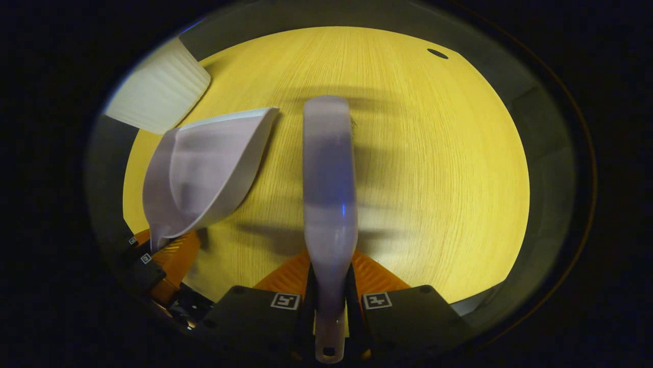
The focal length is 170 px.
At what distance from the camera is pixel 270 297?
0.062 m

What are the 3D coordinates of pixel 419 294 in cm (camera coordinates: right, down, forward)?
(4.8, 6.3, 5.8)

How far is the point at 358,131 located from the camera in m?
0.161

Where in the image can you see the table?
(433, 179)

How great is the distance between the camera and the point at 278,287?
0.078 metres

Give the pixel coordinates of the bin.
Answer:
[158,89]

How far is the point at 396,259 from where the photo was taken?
141 mm

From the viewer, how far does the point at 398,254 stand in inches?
5.59

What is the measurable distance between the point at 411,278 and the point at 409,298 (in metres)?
0.106

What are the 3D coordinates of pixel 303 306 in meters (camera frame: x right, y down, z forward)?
(-0.012, 0.067, 0.060)

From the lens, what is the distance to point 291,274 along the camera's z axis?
0.094m

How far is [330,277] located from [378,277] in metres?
0.032

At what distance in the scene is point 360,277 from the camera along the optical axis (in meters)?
0.091

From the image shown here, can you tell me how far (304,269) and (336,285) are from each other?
0.027 meters

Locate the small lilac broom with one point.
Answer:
[329,174]

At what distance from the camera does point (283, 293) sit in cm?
6.8
